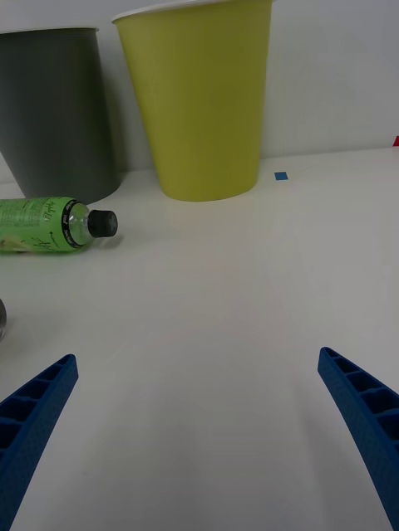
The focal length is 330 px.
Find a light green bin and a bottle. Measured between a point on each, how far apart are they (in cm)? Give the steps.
Light green bin: at (199, 100), depth ~ 39.0 cm
Bottle: at (41, 226), depth ~ 35.5 cm
Offset in the image plane ~ 23.4 cm
Depth offset = 39.0 - 35.5 = 3.5 cm
Distance = sqrt(offset in the image plane**2 + depth offset**2) = sqrt(23.4**2 + 3.5**2) = 23.7 cm
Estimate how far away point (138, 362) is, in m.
0.240
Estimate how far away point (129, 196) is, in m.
0.526
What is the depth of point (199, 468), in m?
0.174
